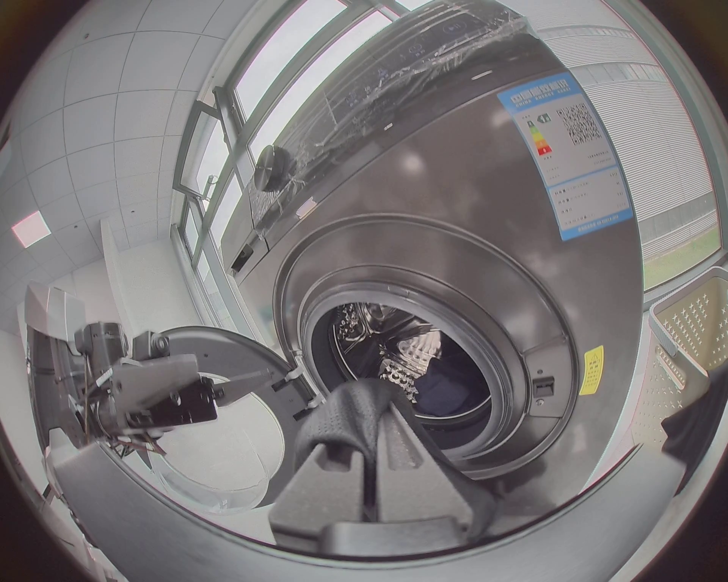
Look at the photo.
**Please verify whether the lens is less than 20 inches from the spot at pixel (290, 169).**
yep

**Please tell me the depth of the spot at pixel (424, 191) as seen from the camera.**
about 5.3 inches

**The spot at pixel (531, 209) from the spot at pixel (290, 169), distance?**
about 8.7 inches

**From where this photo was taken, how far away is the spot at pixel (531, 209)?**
about 4.0 inches

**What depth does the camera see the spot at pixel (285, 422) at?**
about 12.6 inches

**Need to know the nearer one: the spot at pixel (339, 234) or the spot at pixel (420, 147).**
the spot at pixel (420, 147)

